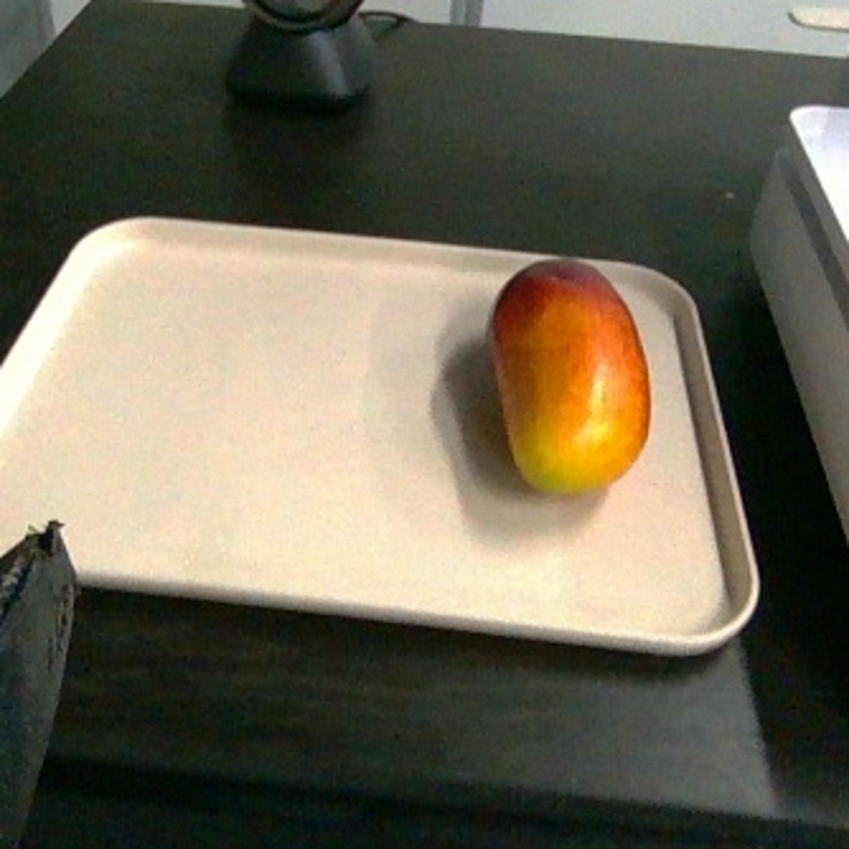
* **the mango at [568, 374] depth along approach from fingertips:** 9.5 in
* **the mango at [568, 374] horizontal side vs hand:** right
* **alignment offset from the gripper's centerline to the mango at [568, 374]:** right by 2.3 in / down by 5.7 in
